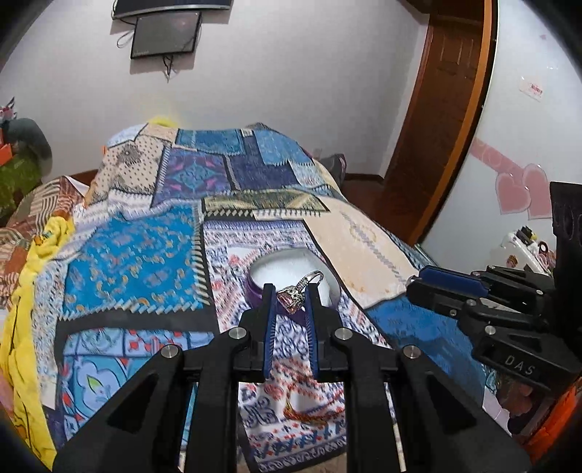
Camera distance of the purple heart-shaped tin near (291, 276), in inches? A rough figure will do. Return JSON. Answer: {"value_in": 10}
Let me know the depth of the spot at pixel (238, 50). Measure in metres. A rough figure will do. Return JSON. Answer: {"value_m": 1.02}
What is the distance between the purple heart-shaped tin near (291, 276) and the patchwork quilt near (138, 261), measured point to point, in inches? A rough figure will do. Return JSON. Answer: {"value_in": 8}
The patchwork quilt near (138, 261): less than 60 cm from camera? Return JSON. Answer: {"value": true}
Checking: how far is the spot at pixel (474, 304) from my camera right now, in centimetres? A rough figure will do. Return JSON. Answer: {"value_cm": 9}
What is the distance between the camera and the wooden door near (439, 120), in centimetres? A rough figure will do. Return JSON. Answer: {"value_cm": 142}
